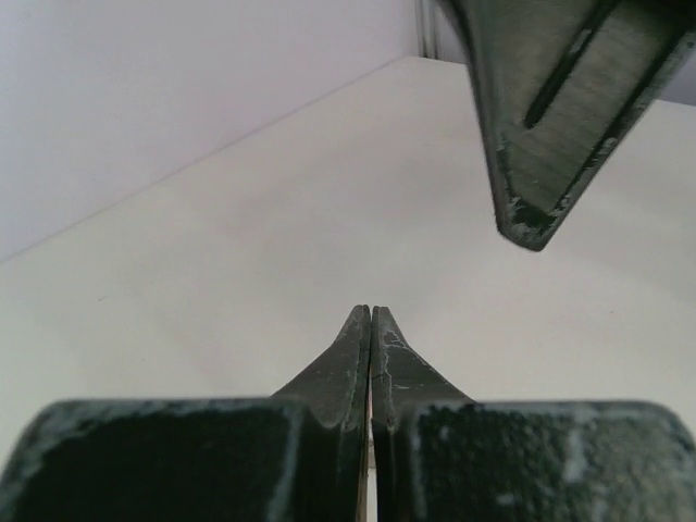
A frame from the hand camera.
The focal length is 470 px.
Q1. Which is farther out, the surface at [562, 148] or the surface at [69, 127]?
A1. the surface at [69, 127]

Q2. From this vantage point, how far off is the surface at [238, 395]? (Unit: centimeters)
A2. about 36.1 cm

Q3. If I drew a straight line from the surface at [238, 395] to the surface at [562, 148], how long would it be? (Unit: centimeters)
A3. about 30.5 cm

Q4. Please give distance of the surface at [392, 235] from the surface at [501, 77]. (Unit: centimeters)
A4. about 35.0 cm

